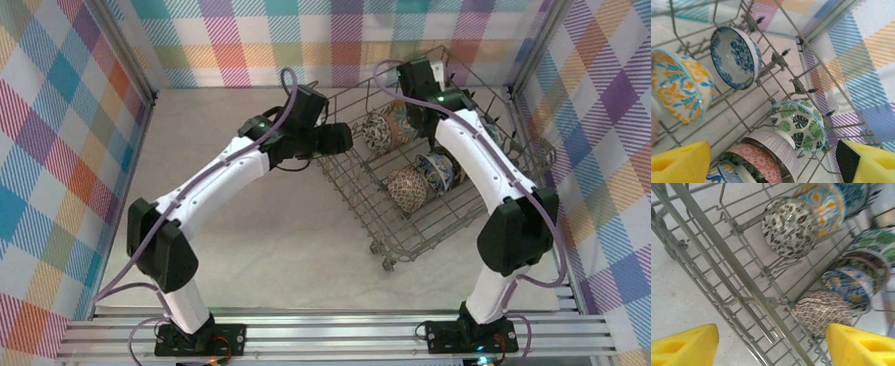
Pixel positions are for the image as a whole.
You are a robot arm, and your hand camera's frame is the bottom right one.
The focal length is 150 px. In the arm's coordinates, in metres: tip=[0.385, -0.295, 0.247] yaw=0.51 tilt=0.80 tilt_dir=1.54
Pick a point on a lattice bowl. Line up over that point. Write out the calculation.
Lattice bowl: pixel (822, 310)
Where the gripper would land: (717, 315)
Offset right in the picture ≈ 0.181 m
Offset up in the picture ≈ 0.008 m
Picture right, in the arm's axes = (cos(yaw), sin(yaw)) = (cos(0.51), sin(0.51)) = (0.873, 0.488)
Picture up, in the arm's axes = (-sin(yaw), cos(yaw)) = (-0.488, 0.873)
Move = offset right × picture right + offset up × picture up = 0.181 × (0.873, 0.488) + 0.008 × (-0.488, 0.873) = (0.154, 0.095) m
Target = tip + move = (0.385, -0.295) + (0.154, 0.095) = (0.539, -0.200) m
Distance to move = √(0.154² + 0.095²) = 0.181 m
Lined up before the move (within 0.02 m)? 0.181 ≥ 0.02, so no
